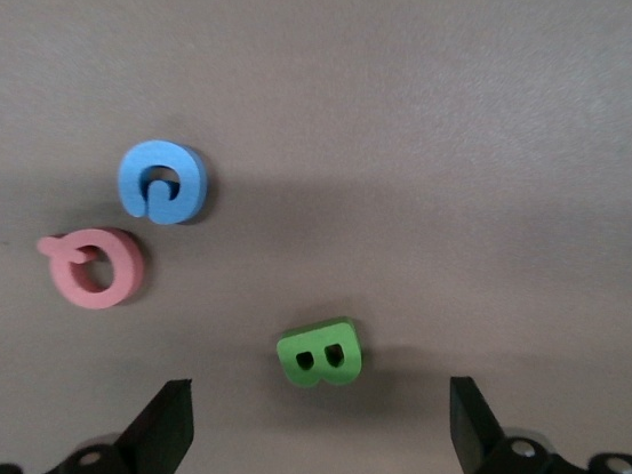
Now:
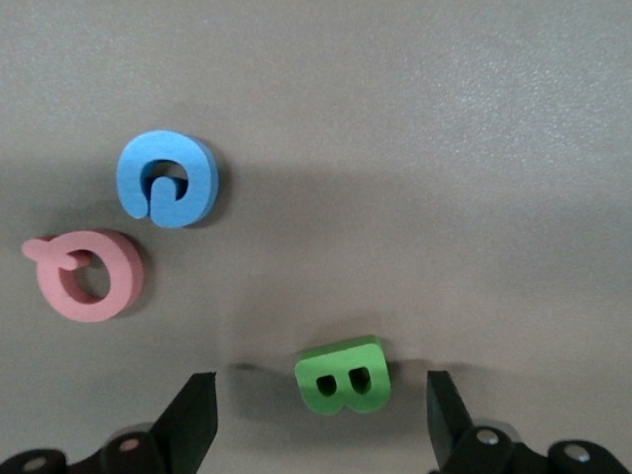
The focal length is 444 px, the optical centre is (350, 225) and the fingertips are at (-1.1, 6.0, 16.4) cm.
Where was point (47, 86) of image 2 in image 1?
[57, 104]
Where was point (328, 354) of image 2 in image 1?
[306, 333]
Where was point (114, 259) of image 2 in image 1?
[118, 253]
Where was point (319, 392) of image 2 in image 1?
[298, 366]
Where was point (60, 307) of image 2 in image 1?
[70, 297]
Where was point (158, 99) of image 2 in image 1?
[153, 113]
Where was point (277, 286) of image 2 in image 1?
[261, 274]
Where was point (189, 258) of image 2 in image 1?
[183, 251]
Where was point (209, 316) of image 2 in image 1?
[202, 302]
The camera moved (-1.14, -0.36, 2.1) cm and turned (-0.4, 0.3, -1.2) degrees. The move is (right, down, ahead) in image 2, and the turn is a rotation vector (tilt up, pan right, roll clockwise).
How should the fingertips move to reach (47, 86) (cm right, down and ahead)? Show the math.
Match in image 1: (57, 104)
Lens distortion: small
With the camera's turn undone = (57, 104) rotated by (0.4, -0.3, 1.2) degrees = (56, 94)
Shift in x = 56 - 47 = 9 px, too small to triangulate
Estimated depth ≈ 14.5 cm
Right of the camera = (x - centre x) * depth / focal length = (47 - 350) * 14.5 / 444 = -9.9 cm
Down from the camera = (y - centre y) * depth / focal length = (86 - 225) * 14.5 / 444 = -4.5 cm
Offset = (right, down, depth) - fingertips = (-9.9, -4.5, 14.5) - (-1.1, 6.0, 16.4) = (-8.8, -10.5, -1.9) cm
Between the fingers? no
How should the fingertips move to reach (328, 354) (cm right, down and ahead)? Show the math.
Match in image 1: (306, 333)
Lens distortion: small
With the camera's turn undone = (306, 333) rotated by (0.4, -0.3, 1.2) degrees = (302, 329)
Shift in x = 302 - 328 = -26 px
Pixels from centre = 302 - 350 = -48 px
Depth = (focal length * move right - pixels from centre * move ahead) / shift = (444 * (-1.14) - (-48) * 2.1) / (-26) = (-506.16 - (-100.8)) / (-26) = -405.36 / (-26) = 15.6 cm
Right of the camera = (x - centre x) * depth / focal length = (328 - 350) * 15.6 / 444 = -0.8 cm
Down from the camera = (y - centre y) * depth / focal length = (354 - 225) * 15.6 / 444 = 4.5 cm
Offset = (right, down, depth) - fingertips = (-0.8, 4.5, 15.6) - (-1.1, 6.0, 16.4) = (0.3, -1.5, -0.8) cm
Between the fingers? maybe
